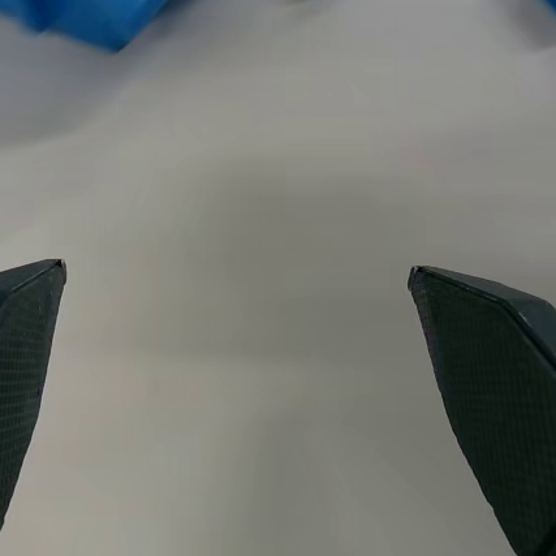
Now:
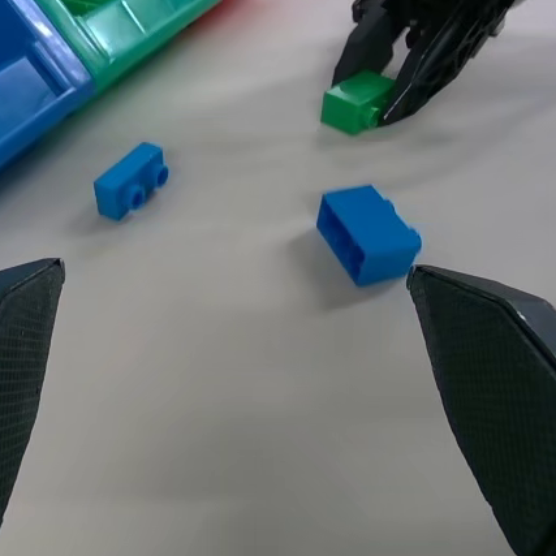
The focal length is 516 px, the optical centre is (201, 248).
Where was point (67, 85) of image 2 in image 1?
out of view
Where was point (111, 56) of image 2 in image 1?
out of view
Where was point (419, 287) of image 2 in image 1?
on the gripper
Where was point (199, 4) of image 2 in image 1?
out of view
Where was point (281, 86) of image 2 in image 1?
out of view
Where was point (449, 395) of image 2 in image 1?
on the gripper
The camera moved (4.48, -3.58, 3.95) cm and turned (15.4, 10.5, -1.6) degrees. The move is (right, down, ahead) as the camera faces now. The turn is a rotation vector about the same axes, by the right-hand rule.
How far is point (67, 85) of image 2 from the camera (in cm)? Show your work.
Match in image 1: out of view, so can't triangulate
Depth by eye ≈ 21.8 cm
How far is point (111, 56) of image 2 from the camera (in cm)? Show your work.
Match in image 1: out of view, so can't triangulate
Depth by eye ≈ 24.0 cm
